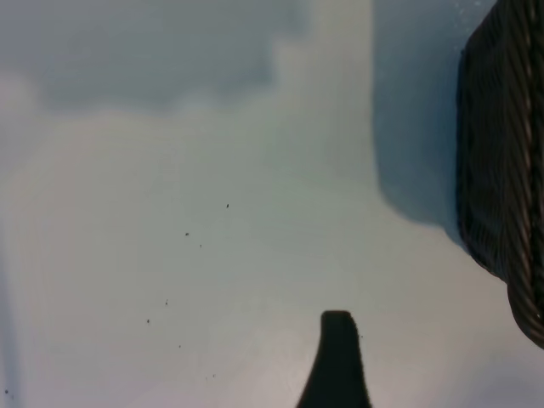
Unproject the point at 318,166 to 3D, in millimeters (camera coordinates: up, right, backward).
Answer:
(14, 22, -232)

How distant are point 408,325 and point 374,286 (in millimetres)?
31

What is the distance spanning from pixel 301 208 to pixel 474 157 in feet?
0.291

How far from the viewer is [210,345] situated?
23.3 cm

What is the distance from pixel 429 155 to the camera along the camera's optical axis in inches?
9.56

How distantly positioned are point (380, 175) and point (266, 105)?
0.237ft

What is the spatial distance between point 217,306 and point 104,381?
6.7 cm

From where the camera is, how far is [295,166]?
230 mm

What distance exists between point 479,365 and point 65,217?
0.244 metres

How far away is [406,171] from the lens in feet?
0.793

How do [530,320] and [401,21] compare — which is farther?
[401,21]

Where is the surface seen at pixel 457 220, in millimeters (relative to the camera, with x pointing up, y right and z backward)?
(-15, 99, -242)

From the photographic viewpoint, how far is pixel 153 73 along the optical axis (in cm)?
21.1

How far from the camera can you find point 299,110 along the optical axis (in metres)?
0.227

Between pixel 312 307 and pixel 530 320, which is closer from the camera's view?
pixel 530 320

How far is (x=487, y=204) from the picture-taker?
0.658 feet

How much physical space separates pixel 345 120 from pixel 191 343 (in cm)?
14.2

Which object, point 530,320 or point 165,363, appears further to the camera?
point 165,363

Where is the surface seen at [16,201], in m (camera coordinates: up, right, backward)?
(-0.004, -0.122, -0.207)

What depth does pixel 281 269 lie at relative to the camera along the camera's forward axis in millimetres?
235

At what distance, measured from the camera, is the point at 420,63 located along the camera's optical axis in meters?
0.236
